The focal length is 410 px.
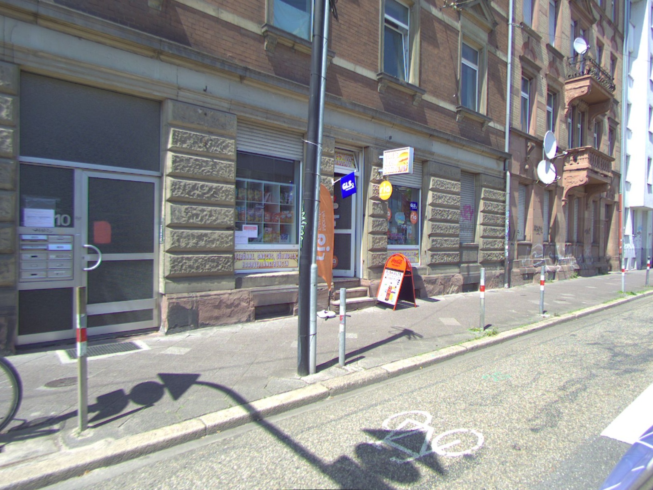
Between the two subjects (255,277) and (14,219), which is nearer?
(14,219)

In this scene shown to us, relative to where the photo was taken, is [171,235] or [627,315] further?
[627,315]

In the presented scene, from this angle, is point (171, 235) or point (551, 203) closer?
point (171, 235)

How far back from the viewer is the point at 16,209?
482 centimetres

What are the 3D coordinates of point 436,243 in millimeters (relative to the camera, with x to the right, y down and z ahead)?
(2756, -21, 10231)

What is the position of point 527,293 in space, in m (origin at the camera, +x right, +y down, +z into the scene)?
(5.51, 1.28, 11.14)

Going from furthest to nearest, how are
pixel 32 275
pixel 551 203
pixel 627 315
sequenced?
pixel 551 203 > pixel 627 315 > pixel 32 275

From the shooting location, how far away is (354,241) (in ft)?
29.4

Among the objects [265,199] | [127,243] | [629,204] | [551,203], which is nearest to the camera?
[127,243]

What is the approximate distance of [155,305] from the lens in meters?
5.97

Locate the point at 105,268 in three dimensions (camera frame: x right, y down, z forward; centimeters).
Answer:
(-305, 31, 558)

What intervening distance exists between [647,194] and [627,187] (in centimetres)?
166

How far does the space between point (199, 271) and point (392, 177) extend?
5190 millimetres

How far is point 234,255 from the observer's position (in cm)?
696

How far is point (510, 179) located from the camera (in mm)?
12758

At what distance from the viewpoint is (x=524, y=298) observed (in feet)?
33.8

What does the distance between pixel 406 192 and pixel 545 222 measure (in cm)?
720

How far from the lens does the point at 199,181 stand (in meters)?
6.19

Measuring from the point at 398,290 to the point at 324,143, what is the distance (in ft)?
15.3

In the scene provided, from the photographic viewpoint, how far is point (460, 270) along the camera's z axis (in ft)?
36.3

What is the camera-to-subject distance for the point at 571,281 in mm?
14511

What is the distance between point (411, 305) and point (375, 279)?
93 cm

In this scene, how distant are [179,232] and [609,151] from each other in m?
21.1
